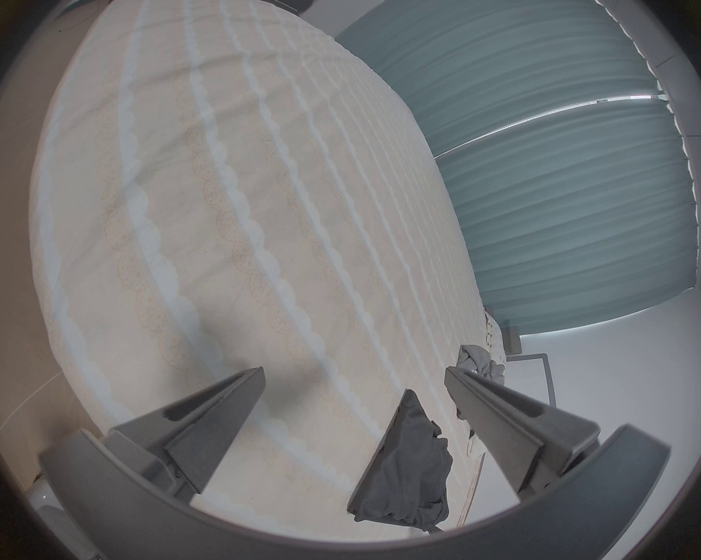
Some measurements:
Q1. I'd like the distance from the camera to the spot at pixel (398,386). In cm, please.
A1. 26.8 cm

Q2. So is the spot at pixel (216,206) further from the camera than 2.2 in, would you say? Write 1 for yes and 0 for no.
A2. 1

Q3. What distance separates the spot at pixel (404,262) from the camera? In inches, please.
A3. 13.9 in

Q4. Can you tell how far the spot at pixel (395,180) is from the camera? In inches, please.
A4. 16.3 in

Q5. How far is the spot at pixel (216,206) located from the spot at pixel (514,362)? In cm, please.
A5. 188.1 cm

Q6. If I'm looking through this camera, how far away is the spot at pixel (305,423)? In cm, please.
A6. 15.1 cm

